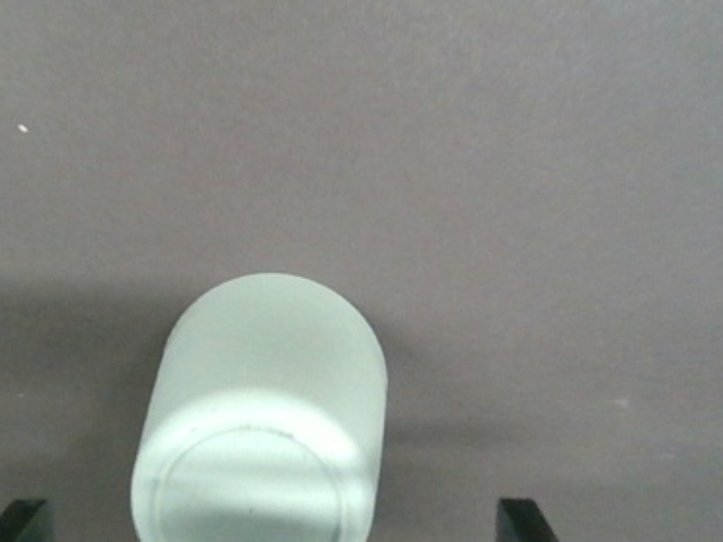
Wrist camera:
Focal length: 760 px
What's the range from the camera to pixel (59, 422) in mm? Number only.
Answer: 247
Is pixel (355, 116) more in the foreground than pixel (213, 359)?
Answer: No
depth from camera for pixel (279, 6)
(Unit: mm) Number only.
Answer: 227
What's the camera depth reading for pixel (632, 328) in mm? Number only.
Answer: 255
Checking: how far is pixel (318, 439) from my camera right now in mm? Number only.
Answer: 154
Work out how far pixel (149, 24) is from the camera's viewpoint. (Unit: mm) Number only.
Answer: 225
